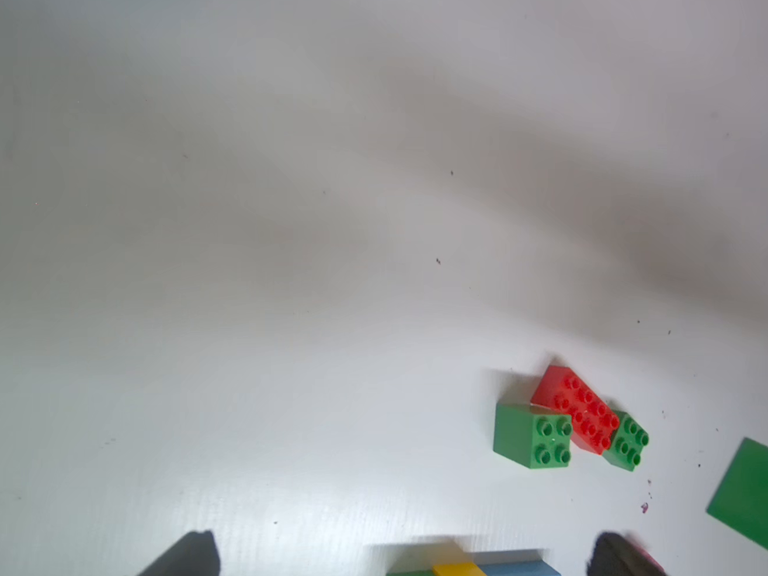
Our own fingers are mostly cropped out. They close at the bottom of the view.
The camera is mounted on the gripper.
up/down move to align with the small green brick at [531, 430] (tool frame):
2.8 inches down
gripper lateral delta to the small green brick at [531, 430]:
3.1 inches to the right
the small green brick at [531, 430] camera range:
9.4 inches
